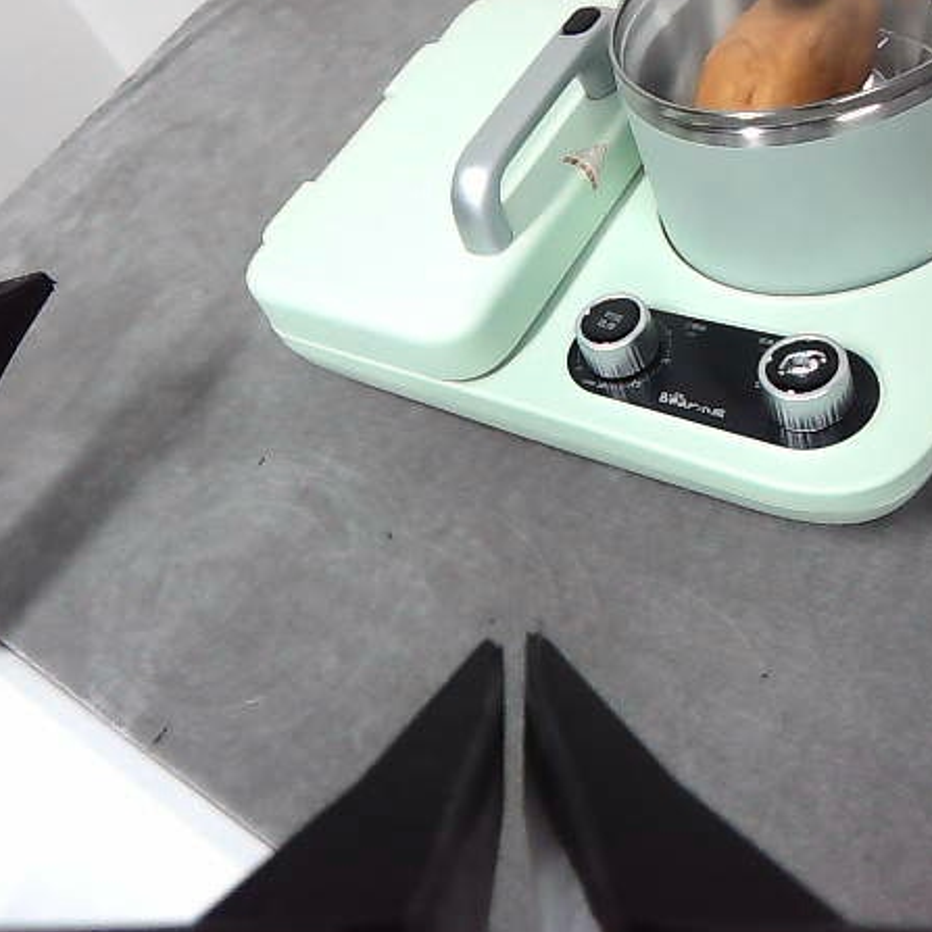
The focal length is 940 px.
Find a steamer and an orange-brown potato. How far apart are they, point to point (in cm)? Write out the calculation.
Steamer: at (826, 188), depth ≈ 34.6 cm
Orange-brown potato: at (785, 55), depth ≈ 36.1 cm
Offset in the image plane ≈ 5.6 cm
Depth offset = 36.1 − 34.6 = 1.5 cm
Total distance = √(offset in the image plane² + depth offset²) = √(5.6² + 1.5²) = 5.8 cm
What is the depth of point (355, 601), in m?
0.454
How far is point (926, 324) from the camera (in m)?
0.366
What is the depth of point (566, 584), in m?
0.418
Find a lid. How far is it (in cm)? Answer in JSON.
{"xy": [822, 34], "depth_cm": 36.1}
